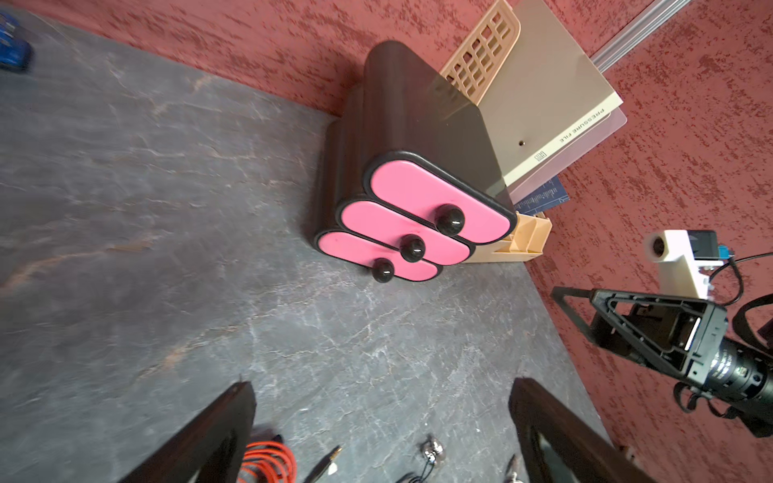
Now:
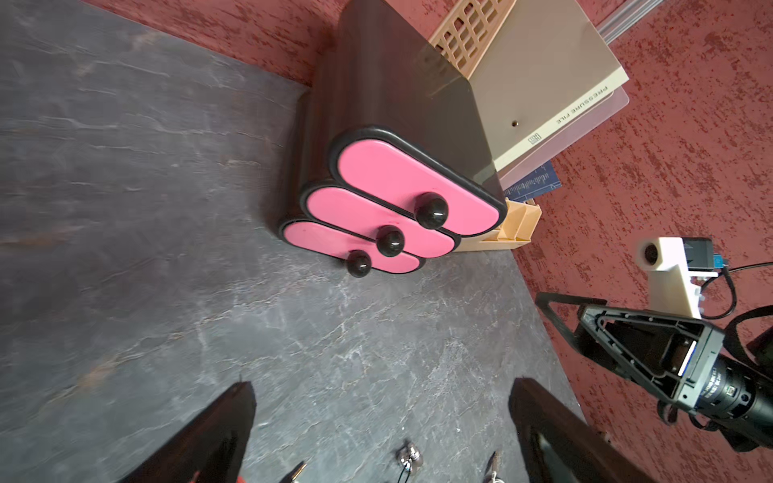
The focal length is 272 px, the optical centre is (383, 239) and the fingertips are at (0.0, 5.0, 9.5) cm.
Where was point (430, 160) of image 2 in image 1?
[449, 176]
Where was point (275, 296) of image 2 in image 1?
[311, 298]
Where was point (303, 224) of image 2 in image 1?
[336, 234]
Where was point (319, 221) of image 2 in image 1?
[350, 232]
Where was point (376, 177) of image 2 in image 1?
[402, 192]
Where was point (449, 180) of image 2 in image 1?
[465, 193]
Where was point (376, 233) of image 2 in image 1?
[399, 242]
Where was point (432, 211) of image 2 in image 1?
[450, 220]
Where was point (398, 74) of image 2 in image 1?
[419, 106]
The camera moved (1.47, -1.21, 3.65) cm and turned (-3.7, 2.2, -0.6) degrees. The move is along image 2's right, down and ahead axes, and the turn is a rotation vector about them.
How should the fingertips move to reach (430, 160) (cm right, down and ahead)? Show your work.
Same point in image 1: (449, 176)
Lens distortion: small, but non-square pixels can throw off triangulation
Depth by eye: about 21.6 cm
Right of the camera: about 3.8 cm
Down from the camera: about -5.9 cm
From the fingertips = (right, down, depth) - fingertips = (3.8, -5.9, 21.6) - (0.0, 5.0, 9.5) = (3.8, -10.9, 12.1) cm
Between the fingers? no
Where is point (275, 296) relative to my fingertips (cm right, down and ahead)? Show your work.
Same point in image 1: (311, 298)
Lens distortion: small
With the camera's turn undone = (311, 298) rotated by (3.7, -2.2, 0.6) degrees = (300, 280)
Shift in x = 300 - 275 = 25 px
Pixels from centre = 300 - 383 = -83 px
Depth = (focal length * move right - pixels from centre * move ahead) / shift = (272 * 1.47 - (-83) * 3.65) / 25 = (399.84 - (-302.95)) / 25 = 702.79 / 25 = 28.1 cm
Right of the camera: about -11.2 cm
Down from the camera: about 5.6 cm
From the fingertips = (right, down, depth) - fingertips = (-11.2, 5.6, 28.1) - (0.0, 5.0, 9.5) = (-11.2, 0.6, 18.6) cm
Between the fingers? no
